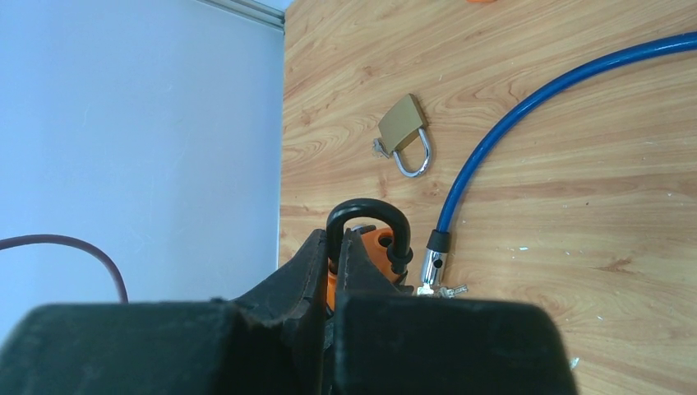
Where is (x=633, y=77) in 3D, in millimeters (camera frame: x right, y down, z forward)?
(224, -91, 271)

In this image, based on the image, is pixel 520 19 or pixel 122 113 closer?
pixel 520 19

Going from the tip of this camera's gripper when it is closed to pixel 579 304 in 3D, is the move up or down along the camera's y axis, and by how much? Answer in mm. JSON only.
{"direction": "down", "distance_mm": 73}

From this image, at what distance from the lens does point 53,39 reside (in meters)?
0.604

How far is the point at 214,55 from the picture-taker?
2.505ft

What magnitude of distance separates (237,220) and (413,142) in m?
0.482

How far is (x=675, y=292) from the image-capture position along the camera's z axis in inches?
9.66

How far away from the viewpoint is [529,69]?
13.27 inches

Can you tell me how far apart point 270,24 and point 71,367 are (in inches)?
36.38

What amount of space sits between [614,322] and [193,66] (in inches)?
31.31

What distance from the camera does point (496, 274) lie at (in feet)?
1.159

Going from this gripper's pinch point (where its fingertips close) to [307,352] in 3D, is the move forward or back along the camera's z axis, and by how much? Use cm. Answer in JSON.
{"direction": "back", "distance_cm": 7.8}

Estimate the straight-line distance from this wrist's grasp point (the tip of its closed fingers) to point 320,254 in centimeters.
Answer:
3.8

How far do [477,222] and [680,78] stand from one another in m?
0.193

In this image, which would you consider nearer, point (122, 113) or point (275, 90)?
point (122, 113)

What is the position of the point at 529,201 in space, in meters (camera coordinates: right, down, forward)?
(0.174, 0.005, 0.330)

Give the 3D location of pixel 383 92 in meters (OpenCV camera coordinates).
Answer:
(0.055, -0.147, 0.506)

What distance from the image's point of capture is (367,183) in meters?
0.524

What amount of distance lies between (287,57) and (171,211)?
40.5cm

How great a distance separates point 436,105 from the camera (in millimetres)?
426

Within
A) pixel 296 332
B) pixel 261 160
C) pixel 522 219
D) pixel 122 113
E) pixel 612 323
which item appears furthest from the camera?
pixel 261 160

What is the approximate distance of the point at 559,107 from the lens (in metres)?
0.313

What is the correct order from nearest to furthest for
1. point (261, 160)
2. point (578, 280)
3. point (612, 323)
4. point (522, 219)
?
point (612, 323) → point (578, 280) → point (522, 219) → point (261, 160)

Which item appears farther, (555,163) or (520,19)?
(520,19)

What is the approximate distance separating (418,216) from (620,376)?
0.237 m

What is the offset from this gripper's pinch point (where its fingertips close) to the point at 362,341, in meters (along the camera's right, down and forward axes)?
(0.008, -0.005, -0.117)

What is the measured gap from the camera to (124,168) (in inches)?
26.01
